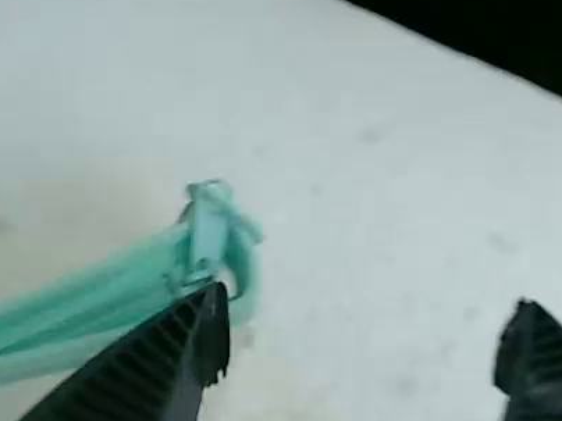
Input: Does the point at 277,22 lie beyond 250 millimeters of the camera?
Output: Yes
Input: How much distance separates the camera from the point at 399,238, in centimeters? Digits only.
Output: 38.9
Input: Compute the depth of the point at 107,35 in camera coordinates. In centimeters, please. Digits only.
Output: 44.2
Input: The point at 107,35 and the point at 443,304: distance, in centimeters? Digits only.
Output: 29.1
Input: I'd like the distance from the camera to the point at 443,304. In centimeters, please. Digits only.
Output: 37.2
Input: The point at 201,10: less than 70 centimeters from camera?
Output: Yes
